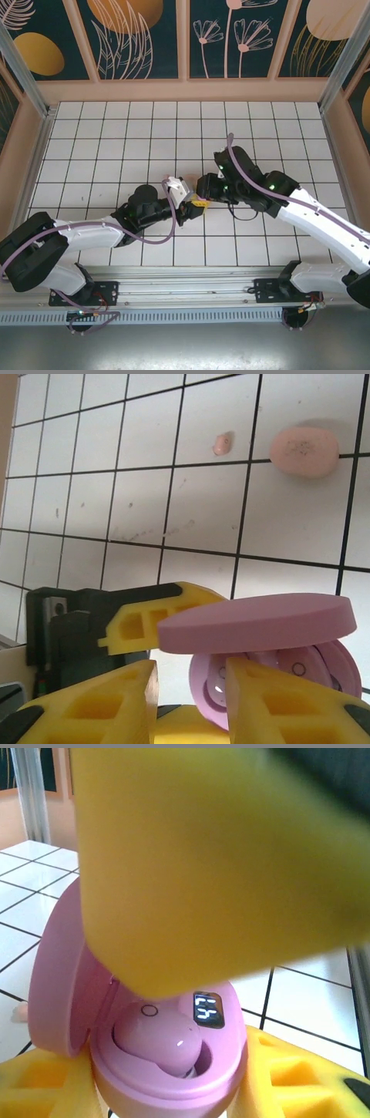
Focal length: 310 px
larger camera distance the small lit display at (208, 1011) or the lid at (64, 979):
The small lit display.
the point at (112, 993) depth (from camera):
86 millimeters.
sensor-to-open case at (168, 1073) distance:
66 millimeters.
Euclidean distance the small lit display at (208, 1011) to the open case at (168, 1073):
23 millimeters.
